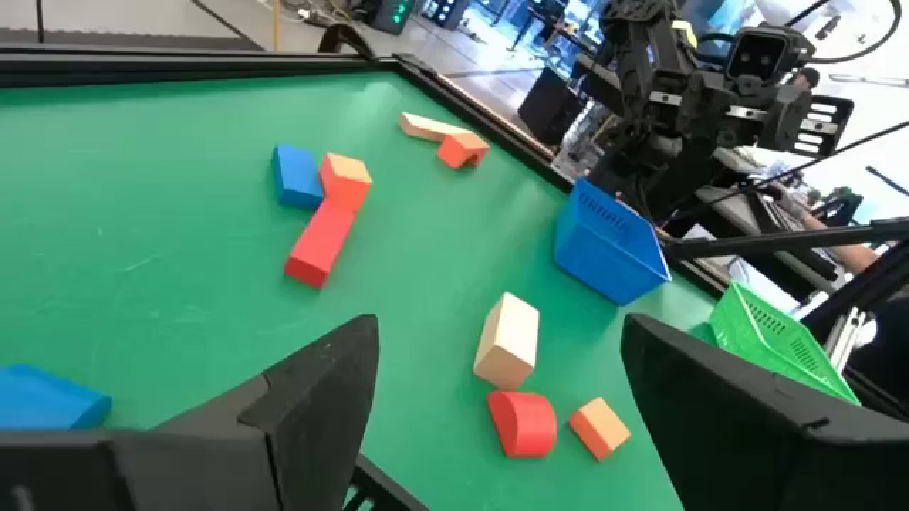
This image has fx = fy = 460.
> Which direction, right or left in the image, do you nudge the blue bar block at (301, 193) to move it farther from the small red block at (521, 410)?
left
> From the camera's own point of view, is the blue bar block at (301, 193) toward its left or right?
left
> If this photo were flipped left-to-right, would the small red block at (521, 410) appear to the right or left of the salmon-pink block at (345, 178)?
left
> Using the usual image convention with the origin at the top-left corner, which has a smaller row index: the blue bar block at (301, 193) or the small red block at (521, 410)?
the blue bar block
